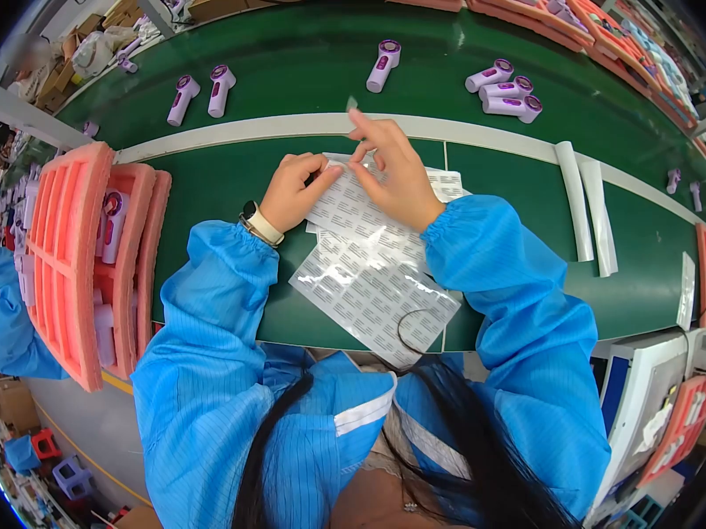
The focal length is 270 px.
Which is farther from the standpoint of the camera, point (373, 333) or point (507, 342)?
point (373, 333)

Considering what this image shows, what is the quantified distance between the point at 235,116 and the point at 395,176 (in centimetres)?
33.0

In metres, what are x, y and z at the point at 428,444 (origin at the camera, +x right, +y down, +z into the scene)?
(0.060, 0.142, 0.174)

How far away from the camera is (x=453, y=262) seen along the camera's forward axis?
272 millimetres

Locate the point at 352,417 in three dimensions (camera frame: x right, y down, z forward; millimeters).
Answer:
(-1, 112, 177)

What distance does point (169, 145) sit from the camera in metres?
0.364

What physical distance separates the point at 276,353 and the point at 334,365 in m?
0.184

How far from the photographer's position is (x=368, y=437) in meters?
0.174

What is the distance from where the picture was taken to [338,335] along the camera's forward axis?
1.113 feet

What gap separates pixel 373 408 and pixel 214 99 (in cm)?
47.8

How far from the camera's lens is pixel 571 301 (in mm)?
252

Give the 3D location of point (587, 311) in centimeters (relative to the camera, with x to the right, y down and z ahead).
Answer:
(26.4, 5.2, 21.7)

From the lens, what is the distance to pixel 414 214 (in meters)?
0.277

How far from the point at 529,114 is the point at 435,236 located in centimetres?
29.0

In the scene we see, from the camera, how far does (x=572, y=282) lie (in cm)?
32.0

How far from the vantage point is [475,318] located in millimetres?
334

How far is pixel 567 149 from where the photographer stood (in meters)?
0.308

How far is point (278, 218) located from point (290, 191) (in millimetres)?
36

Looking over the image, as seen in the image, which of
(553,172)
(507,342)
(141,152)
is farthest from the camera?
(141,152)

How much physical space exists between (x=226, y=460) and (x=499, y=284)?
0.303 meters

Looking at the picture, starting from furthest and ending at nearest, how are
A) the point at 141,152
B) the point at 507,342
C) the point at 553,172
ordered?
1. the point at 141,152
2. the point at 553,172
3. the point at 507,342
